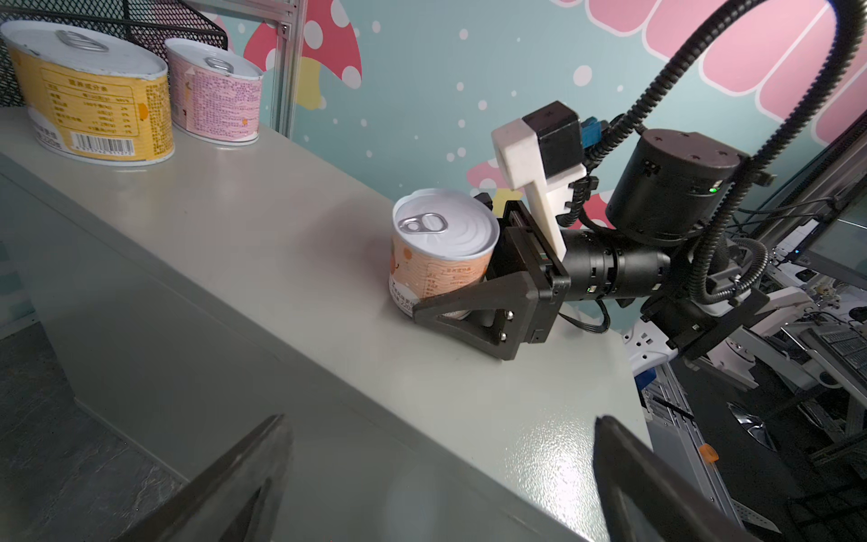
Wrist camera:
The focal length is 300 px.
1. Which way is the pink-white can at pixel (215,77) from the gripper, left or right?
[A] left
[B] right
[A]
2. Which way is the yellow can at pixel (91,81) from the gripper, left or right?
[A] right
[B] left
[B]
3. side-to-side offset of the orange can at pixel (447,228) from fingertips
Right by 0.8 cm.
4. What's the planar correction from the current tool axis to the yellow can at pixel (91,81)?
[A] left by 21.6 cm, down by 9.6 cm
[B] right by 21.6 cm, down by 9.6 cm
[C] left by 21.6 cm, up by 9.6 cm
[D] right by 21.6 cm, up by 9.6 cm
[C]
